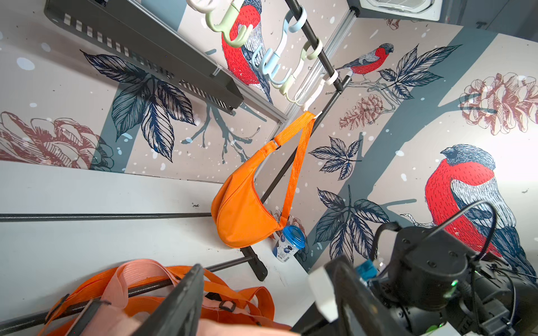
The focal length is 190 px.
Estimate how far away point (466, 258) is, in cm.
18.4
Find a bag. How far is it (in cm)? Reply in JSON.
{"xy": [245, 223], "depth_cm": 56.2}
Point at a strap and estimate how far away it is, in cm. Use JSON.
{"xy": [307, 131], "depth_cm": 54.9}
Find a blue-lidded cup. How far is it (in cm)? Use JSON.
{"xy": [292, 240], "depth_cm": 67.1}
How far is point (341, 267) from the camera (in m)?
0.088
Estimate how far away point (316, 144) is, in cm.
84.4
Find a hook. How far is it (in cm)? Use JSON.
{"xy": [227, 20], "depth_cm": 27.5}
